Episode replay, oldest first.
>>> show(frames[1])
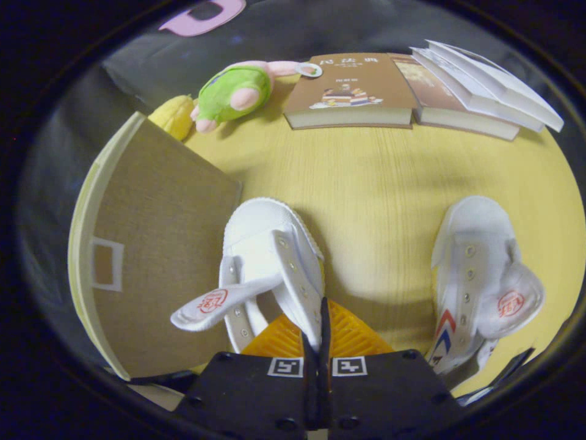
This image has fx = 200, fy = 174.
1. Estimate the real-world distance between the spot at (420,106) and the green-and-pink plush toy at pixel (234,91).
0.25m.
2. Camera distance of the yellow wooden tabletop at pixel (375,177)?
0.20m.
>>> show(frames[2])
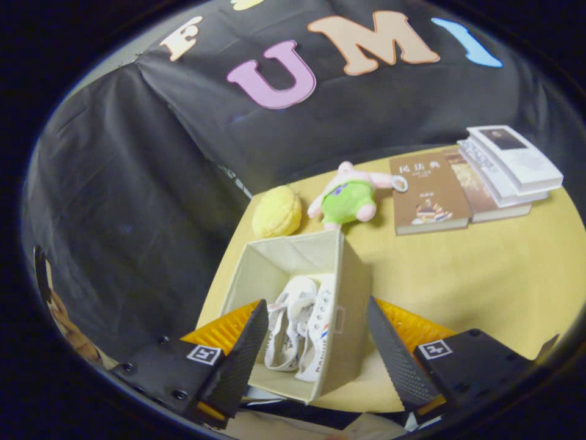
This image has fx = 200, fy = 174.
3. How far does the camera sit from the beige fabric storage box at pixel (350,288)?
0.25m.
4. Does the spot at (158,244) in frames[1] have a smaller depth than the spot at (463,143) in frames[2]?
Yes.
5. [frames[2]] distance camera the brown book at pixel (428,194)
0.37m.
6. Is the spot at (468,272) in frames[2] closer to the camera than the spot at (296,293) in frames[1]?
No.
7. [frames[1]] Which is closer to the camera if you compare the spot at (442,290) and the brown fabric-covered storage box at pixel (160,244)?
The spot at (442,290).
